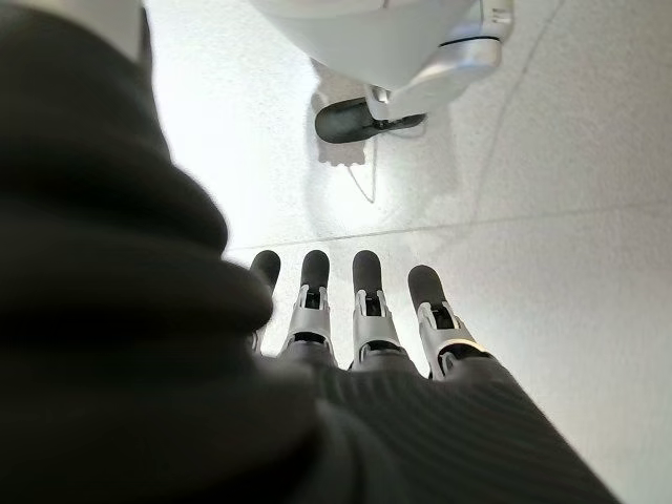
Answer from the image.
1. Say the depth of pixel (489, 249). Report lengths in centimetres.
Roughly 54.7 cm from the viewpoint.
2. Give the depth of pixel (489, 224) relative to the camera. Report lengths in centimetres.
Looks like 53.7 cm.
3. From this vantage point, how far off is pixel (530, 319), in centimetres?
It's about 56.7 cm away.
4. Give me the depth of pixel (327, 161). Report lengths in centimetres.
It's 55.1 cm away.
5. i need the depth for pixel (261, 135)
Report lengths in centimetres.
Maybe 55.8 cm.
6. Between pixel (327, 161) and pixel (580, 427), how far is it, in centimetres?
Around 71.4 cm, point to point.
7. What depth would a depth sensor at the camera report for pixel (243, 183), in centimetres?
Looks like 58.6 cm.
